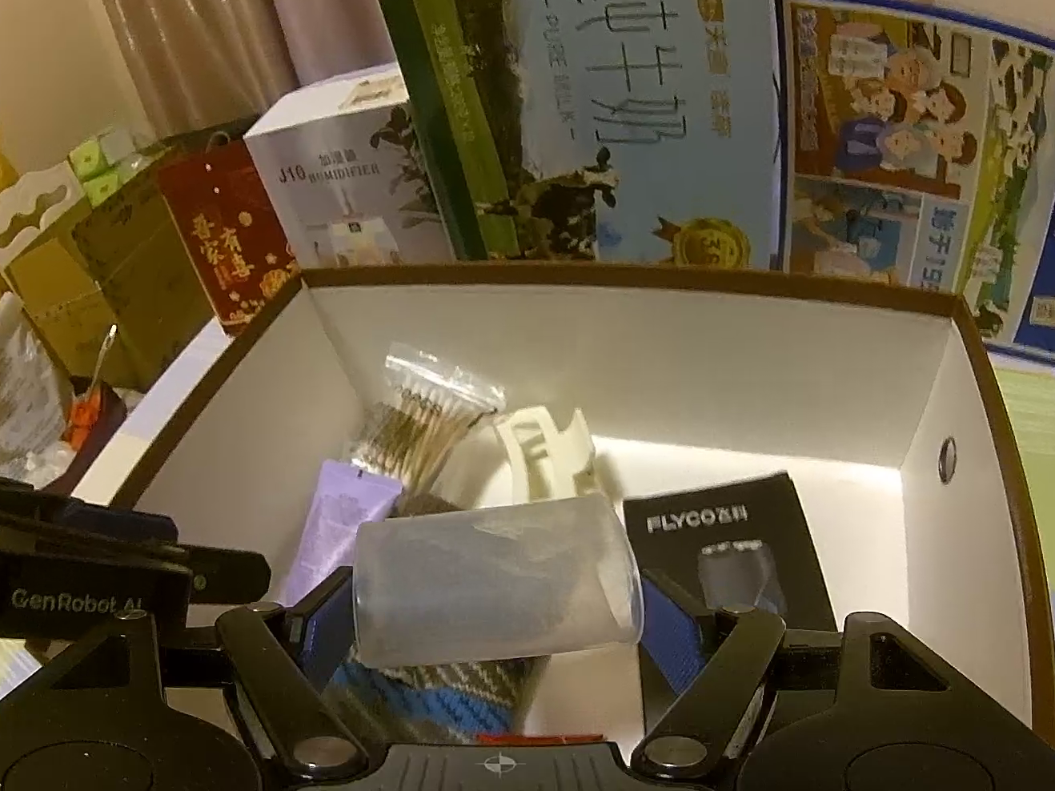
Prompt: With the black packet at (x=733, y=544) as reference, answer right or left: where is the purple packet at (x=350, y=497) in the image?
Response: left

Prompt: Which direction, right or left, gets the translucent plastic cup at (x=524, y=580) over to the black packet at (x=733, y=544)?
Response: right

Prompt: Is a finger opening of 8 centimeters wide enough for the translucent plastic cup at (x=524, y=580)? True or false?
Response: True

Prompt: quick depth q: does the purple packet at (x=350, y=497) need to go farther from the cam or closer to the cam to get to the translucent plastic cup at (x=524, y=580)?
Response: closer

